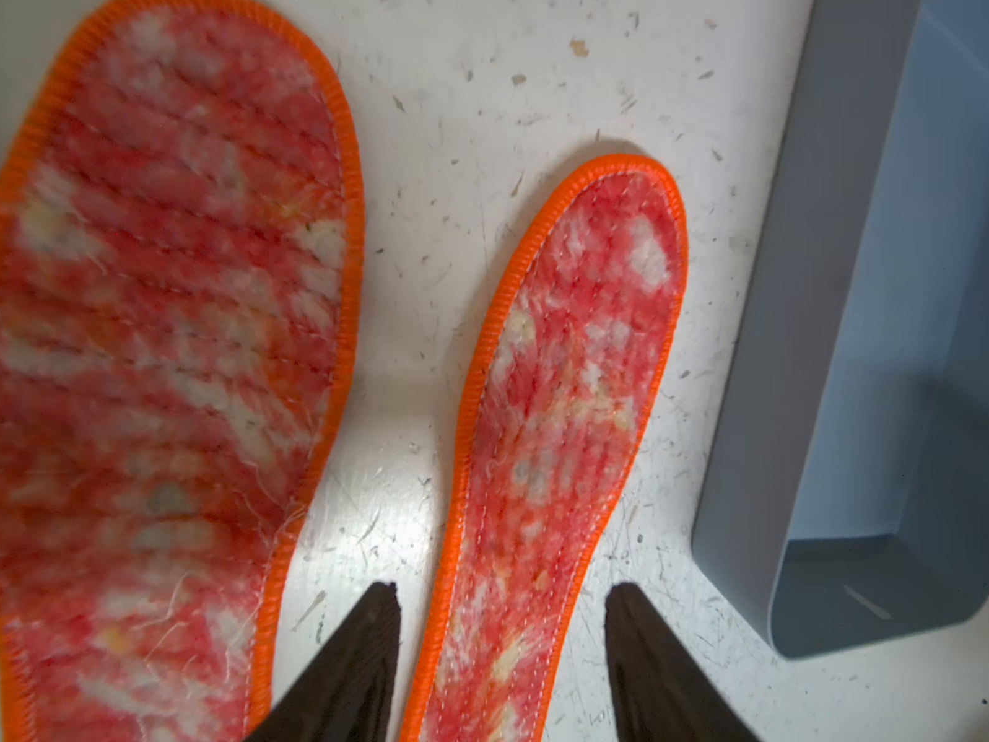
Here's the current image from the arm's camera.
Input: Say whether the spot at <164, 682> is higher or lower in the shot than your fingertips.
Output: lower
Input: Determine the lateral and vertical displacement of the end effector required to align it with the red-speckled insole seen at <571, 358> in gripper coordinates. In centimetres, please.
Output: right by 2.2 centimetres, up by 2.8 centimetres
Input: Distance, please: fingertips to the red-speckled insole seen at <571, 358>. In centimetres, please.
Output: 7.2 centimetres
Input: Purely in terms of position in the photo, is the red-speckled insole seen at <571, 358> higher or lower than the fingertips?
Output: higher
